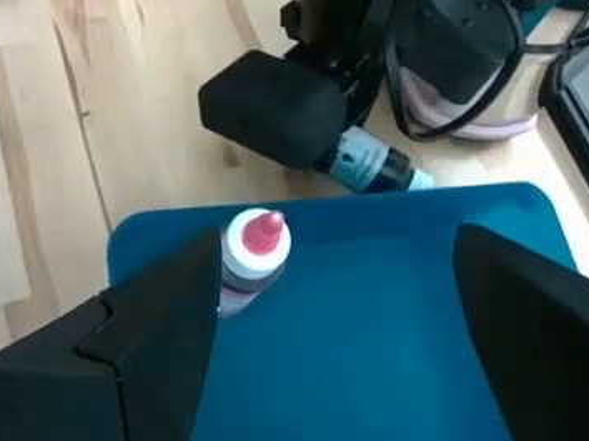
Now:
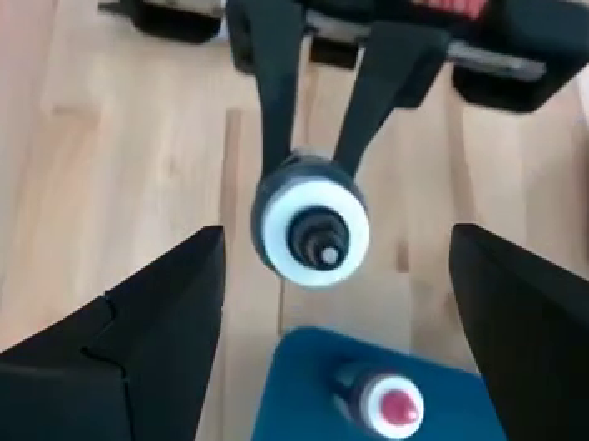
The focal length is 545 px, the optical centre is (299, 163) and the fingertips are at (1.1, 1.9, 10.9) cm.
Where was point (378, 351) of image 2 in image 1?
[227, 209]
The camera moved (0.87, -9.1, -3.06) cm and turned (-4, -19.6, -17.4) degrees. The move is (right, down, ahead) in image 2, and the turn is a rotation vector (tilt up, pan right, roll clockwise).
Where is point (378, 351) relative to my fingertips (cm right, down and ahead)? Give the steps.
Same point in image 1: (227, 209)
Lens distortion: small
With the camera's turn undone = (227, 209) rotated by (4, 19.6, 17.4) degrees = (408, 176)
Parallax in y = 176 − 351 = -175 px
Pixels from centre = 176 − 163 = 13 px
Depth = (focal length × move down − pixels from centre × move ahead) / parallax = (545 × (-9.1) − 13 × (-3.06)) / (-175) = (-4959.5 − (-39.78)) / (-175) = -4919.72 / (-175) = 28.1 cm
Right of the camera = (x − centre x) × depth / focal length = (378 − 299) × 28.1 / 545 = 4.1 cm
Down from the camera = (y − centre y) × depth / focal length = (351 − 163) × 28.1 / 545 = 9.7 cm
Offset = (right, down, depth) − fingertips = (4.1, 9.7, 28.1) − (1.1, 1.9, 10.9) = (3.0, 7.8, 17.2) cm
Between the fingers? no
